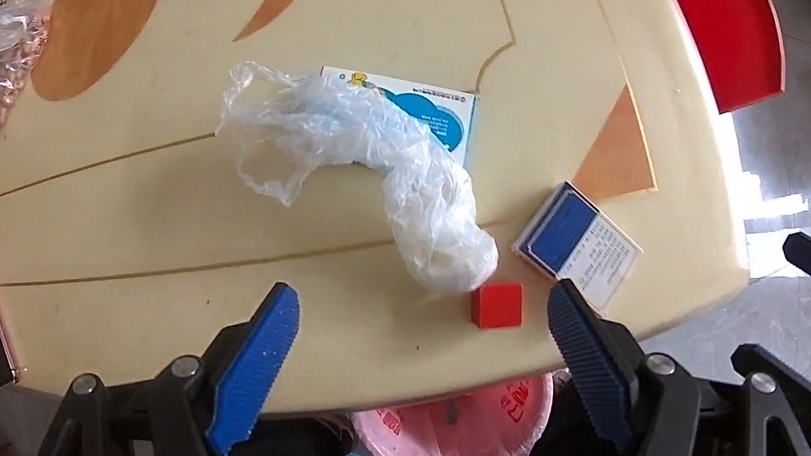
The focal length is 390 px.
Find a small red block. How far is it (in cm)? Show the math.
Position in the image: (495, 304)
Opposite edges: (471, 305), (523, 305)
Size in the image = 523 - 471 = 52 px
Real size ≈ 3.3 cm
Depth = focal length · real size / size in the image = 390 · 3.3 / 52 = 24.8 cm
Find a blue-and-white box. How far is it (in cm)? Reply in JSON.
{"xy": [577, 252], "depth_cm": 25.6}
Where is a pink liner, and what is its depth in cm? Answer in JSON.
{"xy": [459, 434], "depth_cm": 52.6}
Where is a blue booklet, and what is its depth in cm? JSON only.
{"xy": [433, 108], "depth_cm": 26.6}
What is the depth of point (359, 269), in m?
0.265
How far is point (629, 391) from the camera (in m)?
0.065
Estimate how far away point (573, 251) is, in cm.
25.5
